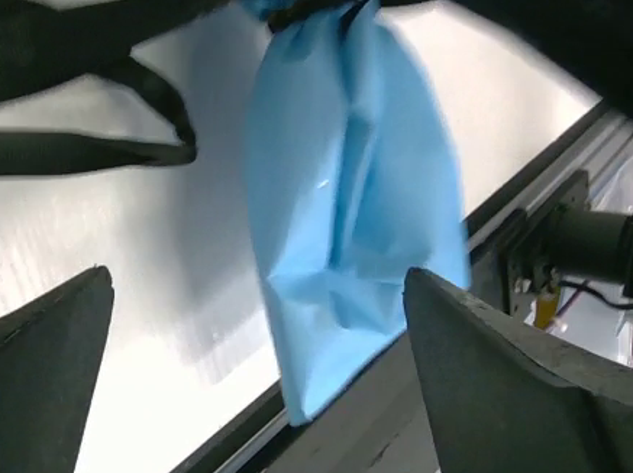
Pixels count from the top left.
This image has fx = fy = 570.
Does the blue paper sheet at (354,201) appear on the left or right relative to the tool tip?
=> right
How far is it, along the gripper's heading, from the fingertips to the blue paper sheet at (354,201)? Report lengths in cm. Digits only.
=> 4.5
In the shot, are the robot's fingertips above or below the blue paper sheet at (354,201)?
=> below
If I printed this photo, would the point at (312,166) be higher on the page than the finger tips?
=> yes
